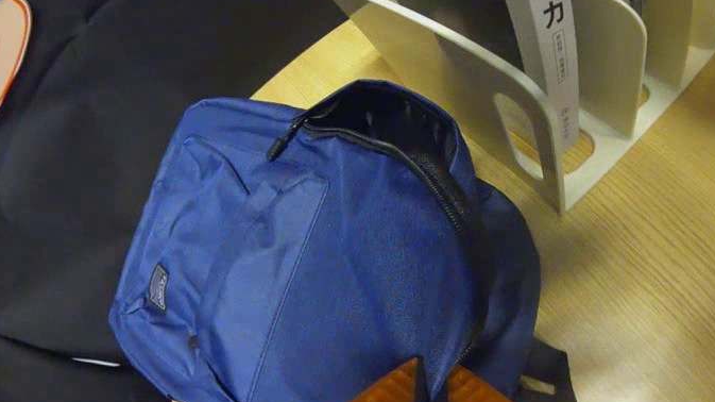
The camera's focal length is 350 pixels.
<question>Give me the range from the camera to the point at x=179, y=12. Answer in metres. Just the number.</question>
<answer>0.346</answer>
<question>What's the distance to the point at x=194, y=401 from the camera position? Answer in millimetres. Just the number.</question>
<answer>221</answer>
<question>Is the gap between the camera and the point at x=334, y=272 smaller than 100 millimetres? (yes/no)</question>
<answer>No.</answer>
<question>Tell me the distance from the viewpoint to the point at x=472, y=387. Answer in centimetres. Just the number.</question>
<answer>10.3</answer>
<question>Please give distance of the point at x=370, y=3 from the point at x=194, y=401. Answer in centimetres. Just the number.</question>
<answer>35.9</answer>
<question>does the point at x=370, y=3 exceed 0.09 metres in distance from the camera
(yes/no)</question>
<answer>Yes.</answer>
